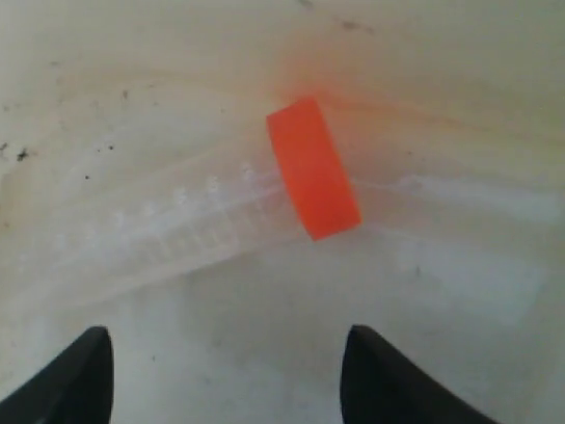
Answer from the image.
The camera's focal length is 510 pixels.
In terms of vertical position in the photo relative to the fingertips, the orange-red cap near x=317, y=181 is further up.
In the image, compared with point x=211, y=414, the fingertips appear higher.
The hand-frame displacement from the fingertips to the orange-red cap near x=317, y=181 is 2.2 cm right, 3.9 cm up and 2.0 cm forward.
